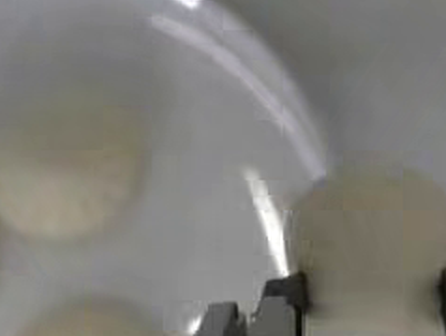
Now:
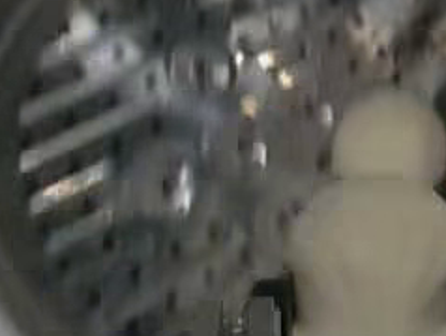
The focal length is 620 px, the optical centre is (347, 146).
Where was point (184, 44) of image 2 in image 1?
out of view
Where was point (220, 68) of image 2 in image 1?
out of view
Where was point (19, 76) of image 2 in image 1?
out of view
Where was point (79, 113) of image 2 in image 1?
out of view
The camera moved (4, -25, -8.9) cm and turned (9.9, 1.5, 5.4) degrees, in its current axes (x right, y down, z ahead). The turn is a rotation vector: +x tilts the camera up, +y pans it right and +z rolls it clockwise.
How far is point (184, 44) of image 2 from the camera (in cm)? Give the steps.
Match in image 1: out of view, so can't triangulate
Depth by eye: about 37.9 cm
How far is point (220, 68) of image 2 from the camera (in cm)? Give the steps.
Match in image 1: out of view, so can't triangulate
Depth by eye: about 38.3 cm
